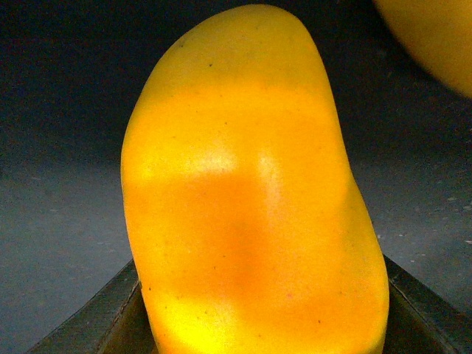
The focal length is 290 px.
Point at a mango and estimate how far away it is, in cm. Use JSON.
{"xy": [250, 185], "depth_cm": 6.1}
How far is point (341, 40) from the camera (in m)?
0.129
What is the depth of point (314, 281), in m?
0.060
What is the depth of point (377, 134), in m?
0.130
